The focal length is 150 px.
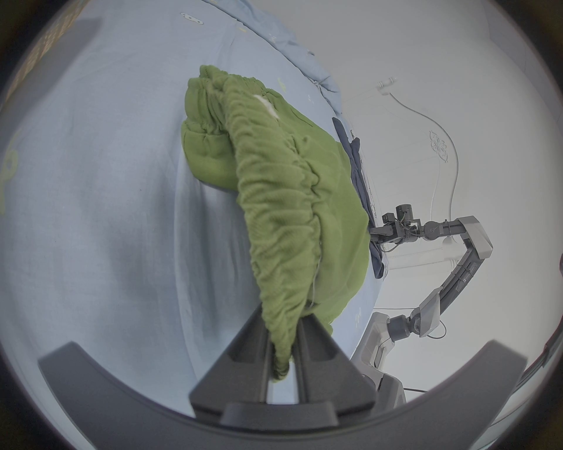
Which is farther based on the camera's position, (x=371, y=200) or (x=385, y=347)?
(x=371, y=200)

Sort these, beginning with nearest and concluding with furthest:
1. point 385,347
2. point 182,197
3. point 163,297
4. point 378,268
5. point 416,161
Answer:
1. point 163,297
2. point 182,197
3. point 385,347
4. point 378,268
5. point 416,161

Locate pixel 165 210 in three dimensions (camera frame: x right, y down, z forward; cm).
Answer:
(-7.1, -0.9, 7.8)

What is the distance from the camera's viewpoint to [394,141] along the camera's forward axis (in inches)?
30.89

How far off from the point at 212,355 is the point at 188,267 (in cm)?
6.3

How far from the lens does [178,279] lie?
0.076 m

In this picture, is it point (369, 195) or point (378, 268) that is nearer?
point (378, 268)

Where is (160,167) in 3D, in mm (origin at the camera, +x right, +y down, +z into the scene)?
(-79, -37, 78)

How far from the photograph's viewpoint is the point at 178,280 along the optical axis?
0.076 metres

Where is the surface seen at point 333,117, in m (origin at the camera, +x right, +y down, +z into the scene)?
(0.249, -0.528, 0.626)

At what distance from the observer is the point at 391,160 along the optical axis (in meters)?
0.804

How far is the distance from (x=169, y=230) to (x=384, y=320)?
0.616 metres

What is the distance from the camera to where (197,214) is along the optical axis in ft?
0.309

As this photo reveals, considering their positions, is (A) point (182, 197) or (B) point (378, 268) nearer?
(A) point (182, 197)

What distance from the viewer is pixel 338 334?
21.5 centimetres

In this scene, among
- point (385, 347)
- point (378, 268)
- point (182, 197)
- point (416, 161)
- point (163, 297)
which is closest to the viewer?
point (163, 297)

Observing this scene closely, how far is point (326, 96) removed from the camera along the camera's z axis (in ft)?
2.098

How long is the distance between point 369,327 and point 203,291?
1.697 feet

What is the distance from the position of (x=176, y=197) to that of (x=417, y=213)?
41.46 inches

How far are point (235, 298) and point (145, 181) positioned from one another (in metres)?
0.099

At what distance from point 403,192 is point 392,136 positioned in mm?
403

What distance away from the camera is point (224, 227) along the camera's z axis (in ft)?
0.356

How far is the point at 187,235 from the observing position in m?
0.086
